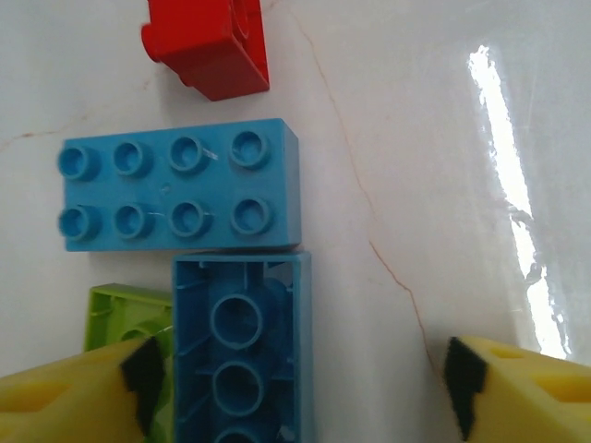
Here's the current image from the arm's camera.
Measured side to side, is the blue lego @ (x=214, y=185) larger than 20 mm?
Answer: yes
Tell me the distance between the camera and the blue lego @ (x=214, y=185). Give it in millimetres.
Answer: Its depth is about 90 mm.
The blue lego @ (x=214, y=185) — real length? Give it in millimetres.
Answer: Around 65 mm long.
